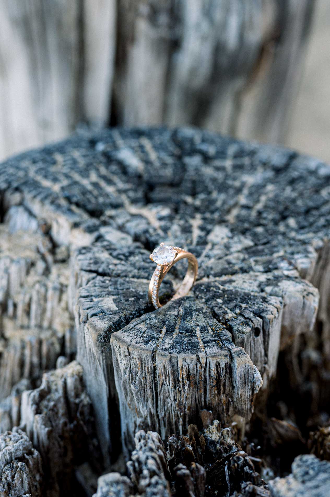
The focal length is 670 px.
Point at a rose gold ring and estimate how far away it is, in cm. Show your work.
Location: (165, 266)
Edges: (155, 308), (180, 248)
Apparent size = √((180 − 155)² + (308 − 248)²) = 65 px
Actual size ≈ 2.2 cm
Depth = focal length × actual size ÷ apparent size = 670 × 2.2 ÷ 65 = 22.7 cm
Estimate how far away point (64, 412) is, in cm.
23.4
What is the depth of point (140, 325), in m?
0.220
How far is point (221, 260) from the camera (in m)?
0.255
